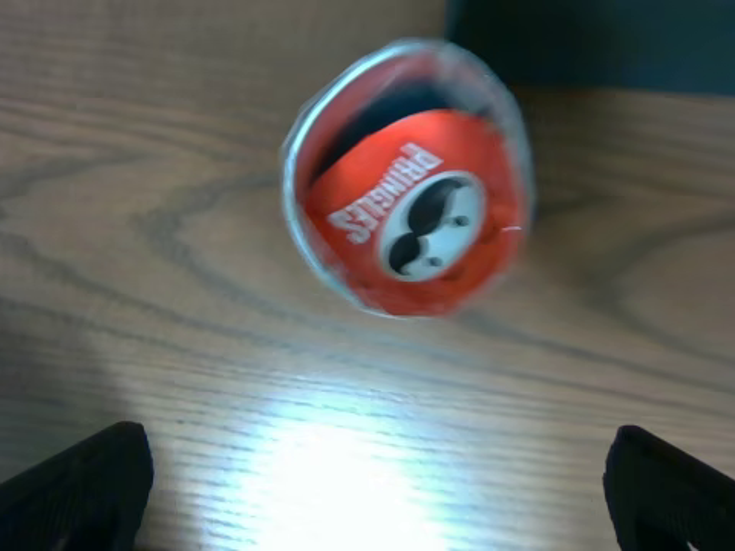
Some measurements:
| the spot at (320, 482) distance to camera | 22.6 centimeters |
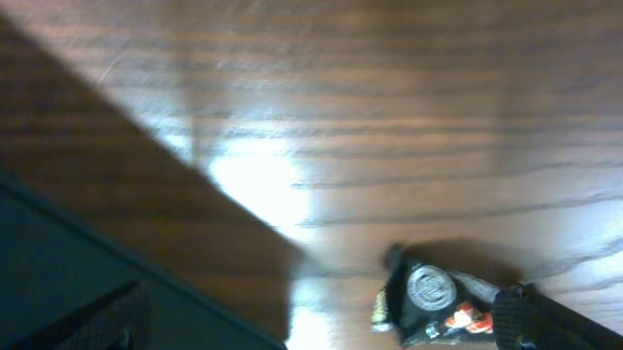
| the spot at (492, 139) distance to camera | 11.7 centimeters |
